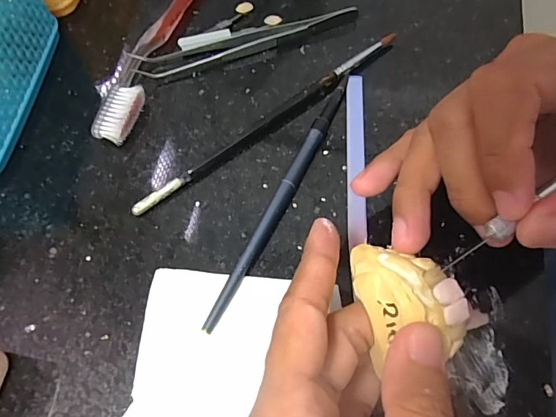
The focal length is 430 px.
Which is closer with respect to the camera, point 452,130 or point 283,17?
point 452,130

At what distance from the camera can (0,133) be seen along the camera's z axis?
23.2 cm

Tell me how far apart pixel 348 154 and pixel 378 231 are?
4.8 centimetres

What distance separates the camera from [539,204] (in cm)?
13.8

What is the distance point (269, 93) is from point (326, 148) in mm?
52

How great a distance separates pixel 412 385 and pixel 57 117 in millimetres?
237

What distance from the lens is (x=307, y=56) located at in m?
0.271

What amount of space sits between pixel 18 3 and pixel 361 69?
201 mm

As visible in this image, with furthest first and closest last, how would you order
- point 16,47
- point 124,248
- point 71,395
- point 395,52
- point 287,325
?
point 395,52, point 16,47, point 124,248, point 71,395, point 287,325

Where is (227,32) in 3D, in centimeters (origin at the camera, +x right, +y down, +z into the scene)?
(-3.3, -11.3, 27.5)

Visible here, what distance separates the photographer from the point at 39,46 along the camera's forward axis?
0.259 m

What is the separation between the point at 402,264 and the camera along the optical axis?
0.151 metres

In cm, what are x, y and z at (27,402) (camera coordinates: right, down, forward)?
(-10.9, 8.5, 18.6)

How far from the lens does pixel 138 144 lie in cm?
24.5

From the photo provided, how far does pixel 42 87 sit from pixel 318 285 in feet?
0.723

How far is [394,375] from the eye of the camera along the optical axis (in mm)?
132

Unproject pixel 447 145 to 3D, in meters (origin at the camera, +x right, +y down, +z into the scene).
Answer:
(0.060, -0.022, 0.151)

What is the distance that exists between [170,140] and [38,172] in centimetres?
7.5

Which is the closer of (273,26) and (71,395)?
(71,395)

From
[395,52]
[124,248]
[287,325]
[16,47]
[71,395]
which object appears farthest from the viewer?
[395,52]

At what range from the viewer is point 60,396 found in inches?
7.35

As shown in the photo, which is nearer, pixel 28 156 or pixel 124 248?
pixel 124 248

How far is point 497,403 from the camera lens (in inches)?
7.18
